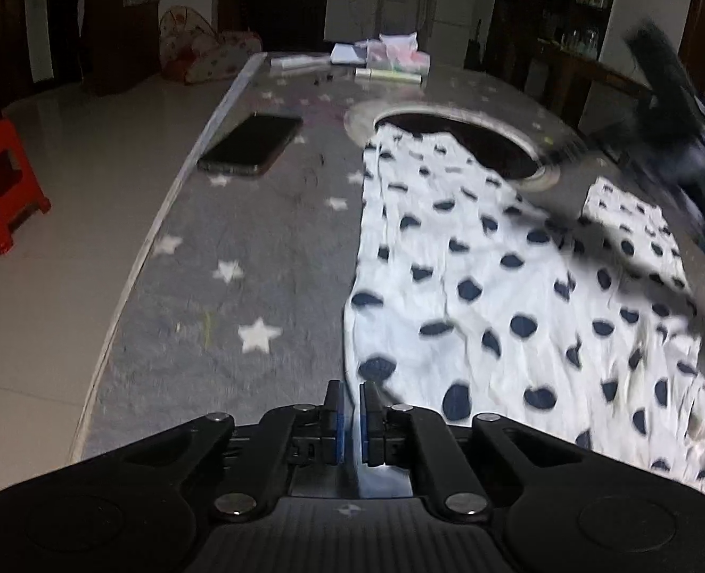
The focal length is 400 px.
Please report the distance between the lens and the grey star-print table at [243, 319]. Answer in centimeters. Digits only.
24.4
